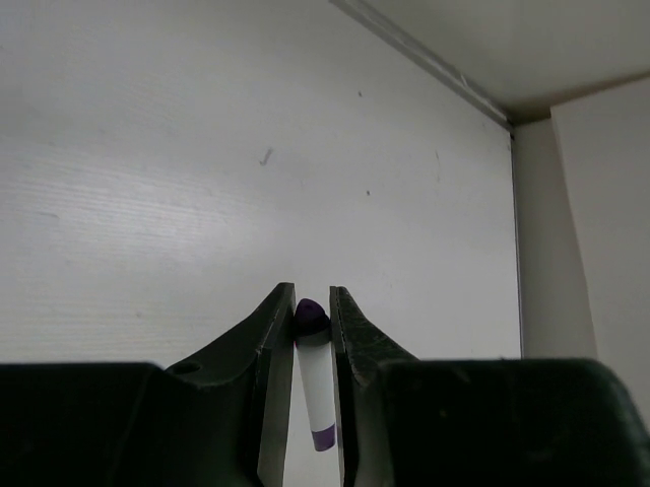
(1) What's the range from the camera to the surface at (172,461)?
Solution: about 4.0 centimetres
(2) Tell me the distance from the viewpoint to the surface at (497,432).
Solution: about 3.0 centimetres
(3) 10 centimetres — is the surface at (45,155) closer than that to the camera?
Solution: no
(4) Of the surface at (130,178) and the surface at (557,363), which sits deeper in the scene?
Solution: the surface at (130,178)
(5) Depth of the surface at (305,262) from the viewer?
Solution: about 37.0 centimetres
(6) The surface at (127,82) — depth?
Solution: about 27.4 centimetres
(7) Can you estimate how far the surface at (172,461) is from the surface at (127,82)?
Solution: about 29.8 centimetres
